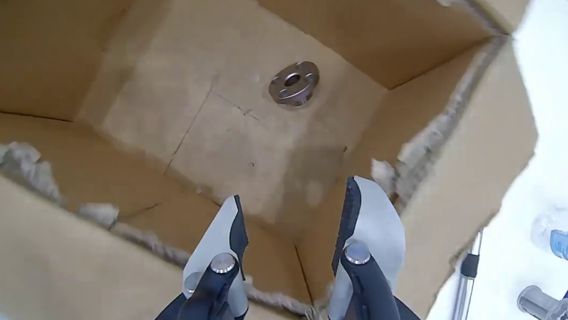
(1) To reach the metal tube, does the round metal flange need to go left or right, judging by the image?
Solution: right
(2) Judging by the image, which way, down or up, should the metal tube go to reach the round metal flange?
Solution: up
(3) is the round metal flange too wide for a gripper opening of 3.1 inches? (yes/no)
Solution: no
